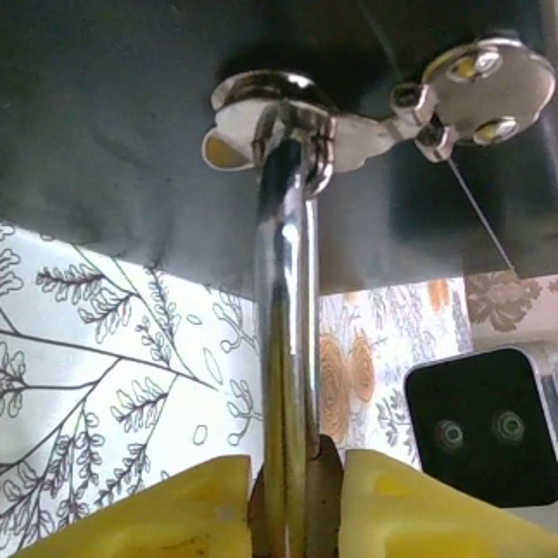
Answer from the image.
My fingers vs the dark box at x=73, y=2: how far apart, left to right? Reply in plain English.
Laterally, the dark box at x=73, y=2 lies away from the gripper tips by 0.019 meters to the left.
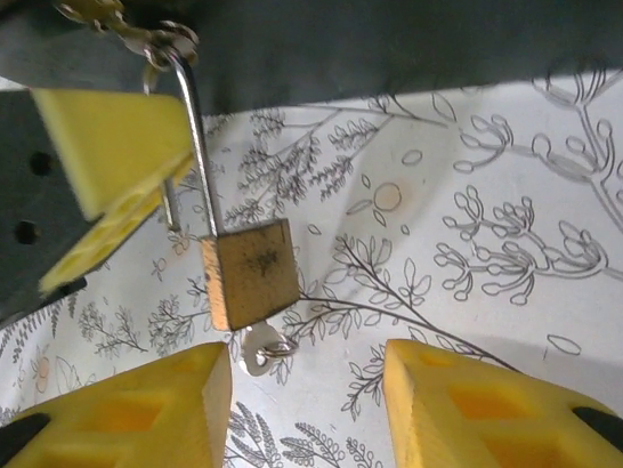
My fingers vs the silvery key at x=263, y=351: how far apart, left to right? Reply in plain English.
Laterally, the silvery key at x=263, y=351 lies away from the gripper tips by 0.013 meters to the left.
